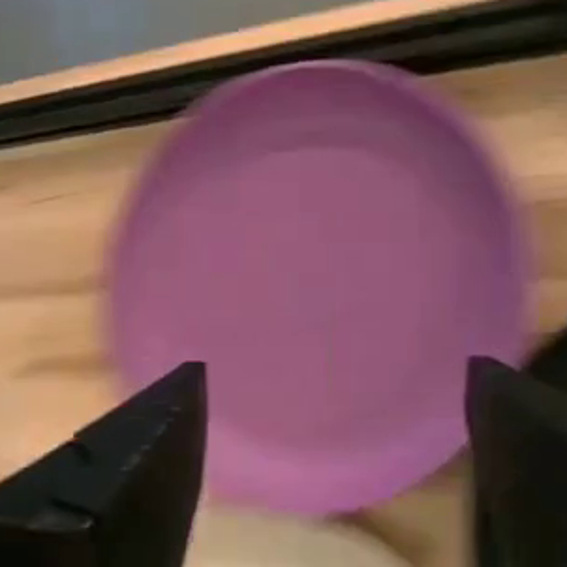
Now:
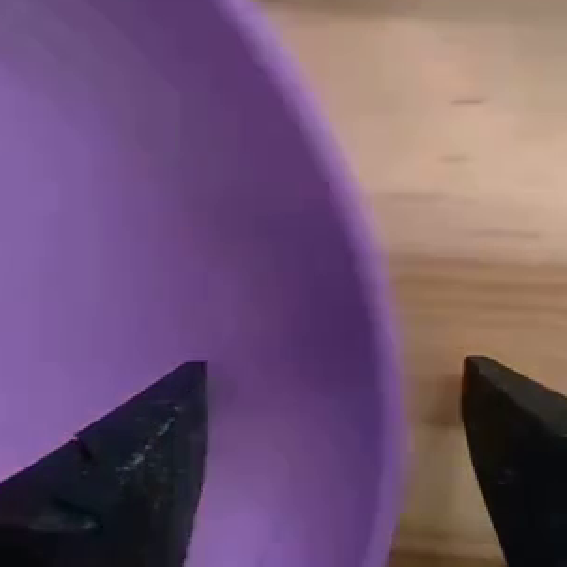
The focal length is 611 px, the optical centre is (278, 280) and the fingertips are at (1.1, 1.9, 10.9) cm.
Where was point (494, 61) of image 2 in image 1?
[564, 118]
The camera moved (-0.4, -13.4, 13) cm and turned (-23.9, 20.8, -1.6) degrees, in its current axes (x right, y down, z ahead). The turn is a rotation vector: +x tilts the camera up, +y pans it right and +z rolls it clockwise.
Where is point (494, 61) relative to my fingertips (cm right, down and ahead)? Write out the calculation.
Match in image 1: (564, 118)
Lens distortion: small
Without the rotation = (564, 118) rotated by (23.9, -20.8, 1.6) degrees = (362, -166)
Disparity in y = -166 − 61 = -227 px
Pixels from centre = -166 − 280 = -446 px
Depth = (focal length × move down − pixels from centre × move ahead) / disparity = (611 × (-13.4) − (-446) × 13) / (-227) = (-8187.4 − (-5798)) / (-227) = -2389.4 / (-227) = 10.5 cm
Right of the camera = (x − centre x) × depth / focal length = (494 − 278) × 10.5 / 611 = 3.7 cm
Down from the camera = (y − centre y) × depth / focal length = (61 − 280) × 10.5 / 611 = -3.8 cm
Offset = (right, down, depth) − fingertips = (3.7, -3.8, 10.5) − (1.1, 1.9, 10.9) = (2.6, -5.7, -0.4) cm
Between the fingers? no
